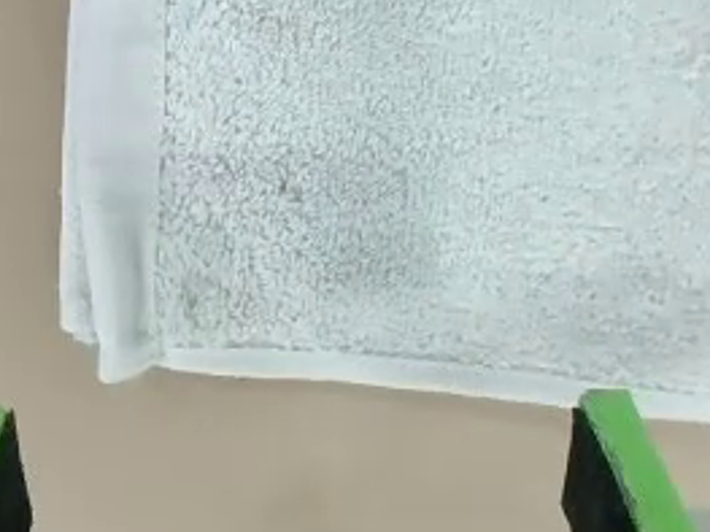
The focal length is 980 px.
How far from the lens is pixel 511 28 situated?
8.04 inches

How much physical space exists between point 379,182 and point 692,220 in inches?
2.94

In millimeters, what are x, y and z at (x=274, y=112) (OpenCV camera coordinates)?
(-17, -33, 210)

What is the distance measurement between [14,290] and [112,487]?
0.058 m

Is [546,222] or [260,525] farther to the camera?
[260,525]

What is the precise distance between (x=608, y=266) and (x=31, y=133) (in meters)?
0.136

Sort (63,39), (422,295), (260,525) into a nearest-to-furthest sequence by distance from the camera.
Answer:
(63,39), (422,295), (260,525)

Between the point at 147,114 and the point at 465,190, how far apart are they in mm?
72

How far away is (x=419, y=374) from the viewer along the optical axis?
0.234 metres

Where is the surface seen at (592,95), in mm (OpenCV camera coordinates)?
(53, -37, 210)

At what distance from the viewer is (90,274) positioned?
223 millimetres

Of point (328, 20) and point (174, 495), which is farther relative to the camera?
point (174, 495)

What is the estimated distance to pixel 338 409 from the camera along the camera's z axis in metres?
0.237

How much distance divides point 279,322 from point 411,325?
31mm

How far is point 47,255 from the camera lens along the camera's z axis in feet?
0.725

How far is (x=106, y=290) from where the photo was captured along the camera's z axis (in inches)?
8.82

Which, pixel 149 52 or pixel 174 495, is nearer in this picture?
pixel 149 52

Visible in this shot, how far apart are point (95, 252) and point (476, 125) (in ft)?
0.299

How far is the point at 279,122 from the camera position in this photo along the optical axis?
211 mm

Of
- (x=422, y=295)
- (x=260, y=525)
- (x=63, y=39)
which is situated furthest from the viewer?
(x=260, y=525)

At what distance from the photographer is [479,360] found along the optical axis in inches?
9.17

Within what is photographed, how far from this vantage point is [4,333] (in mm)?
228

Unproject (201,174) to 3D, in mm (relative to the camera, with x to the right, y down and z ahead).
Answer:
(-34, -20, 215)
